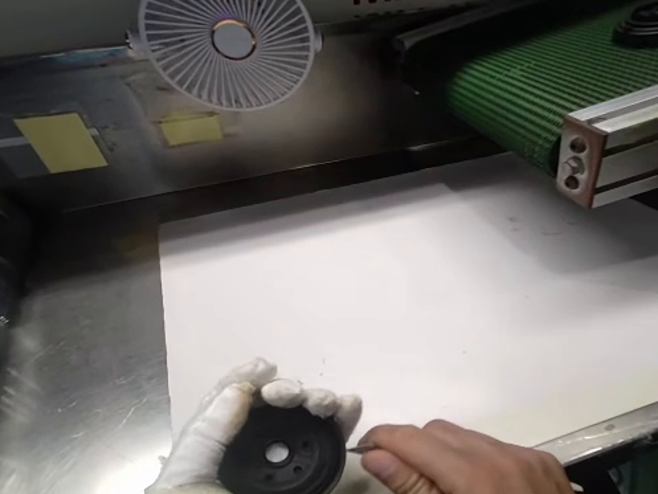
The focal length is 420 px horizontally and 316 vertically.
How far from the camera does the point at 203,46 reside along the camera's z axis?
14.66 inches

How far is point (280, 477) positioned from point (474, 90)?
0.41 metres

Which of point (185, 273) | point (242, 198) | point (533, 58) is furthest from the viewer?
point (242, 198)

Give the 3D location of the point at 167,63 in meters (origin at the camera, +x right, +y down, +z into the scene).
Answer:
(-0.138, -0.208, 0.377)

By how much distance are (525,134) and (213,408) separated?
319 millimetres

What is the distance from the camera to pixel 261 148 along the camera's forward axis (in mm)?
618

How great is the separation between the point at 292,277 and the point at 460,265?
0.572 feet

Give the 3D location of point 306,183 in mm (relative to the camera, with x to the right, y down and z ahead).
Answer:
(-34, -132, 677)

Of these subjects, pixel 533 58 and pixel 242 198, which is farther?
pixel 242 198

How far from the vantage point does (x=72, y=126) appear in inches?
20.60

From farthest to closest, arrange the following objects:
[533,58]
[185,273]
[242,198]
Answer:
1. [242,198]
2. [185,273]
3. [533,58]

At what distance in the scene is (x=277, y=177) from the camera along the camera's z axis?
67.4 cm

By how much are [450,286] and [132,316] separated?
311mm

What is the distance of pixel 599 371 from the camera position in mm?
298

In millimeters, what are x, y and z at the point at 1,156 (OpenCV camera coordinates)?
(-388, -140, 523)

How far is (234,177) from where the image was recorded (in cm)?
65.1

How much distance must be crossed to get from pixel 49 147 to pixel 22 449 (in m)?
0.43

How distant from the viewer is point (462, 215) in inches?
19.42

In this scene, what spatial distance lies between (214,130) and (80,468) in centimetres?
49.9

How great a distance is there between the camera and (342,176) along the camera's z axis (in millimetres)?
668

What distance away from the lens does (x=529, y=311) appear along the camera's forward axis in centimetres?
35.7
